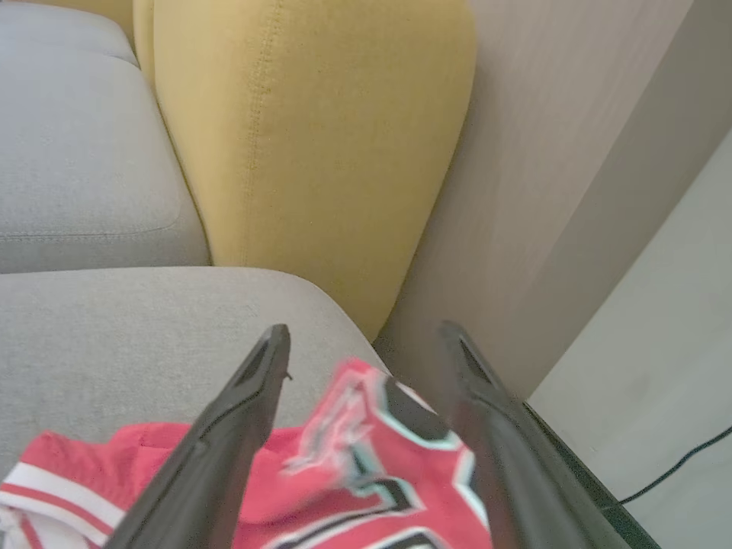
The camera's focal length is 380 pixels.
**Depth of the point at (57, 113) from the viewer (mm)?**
Approx. 598 millimeters

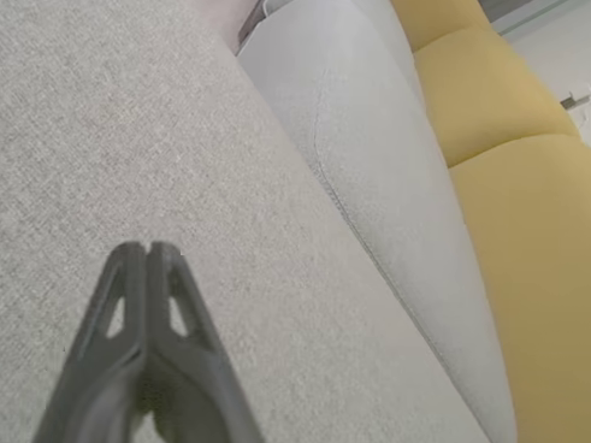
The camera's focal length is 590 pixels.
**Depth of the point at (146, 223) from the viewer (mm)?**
Approx. 205 millimeters

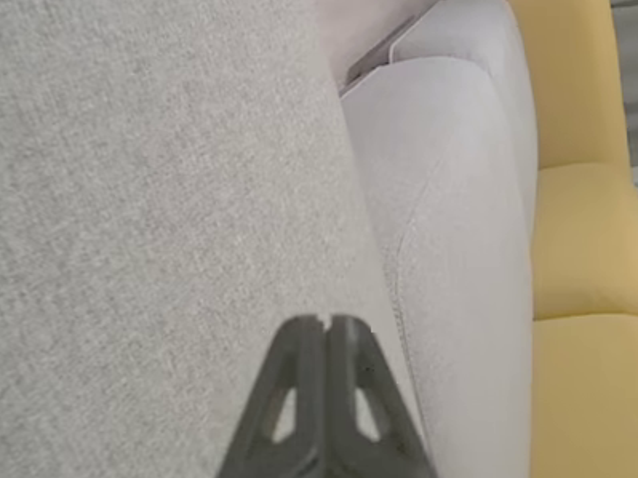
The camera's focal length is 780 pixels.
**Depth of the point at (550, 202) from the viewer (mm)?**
Approx. 2425 millimeters

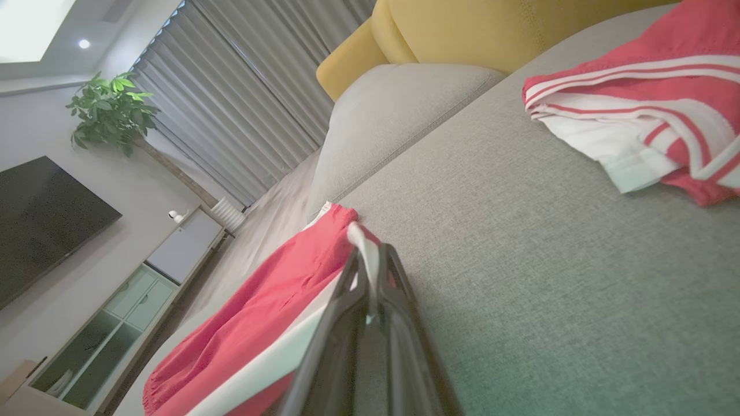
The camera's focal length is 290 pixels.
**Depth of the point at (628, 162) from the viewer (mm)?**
Approx. 159 millimeters

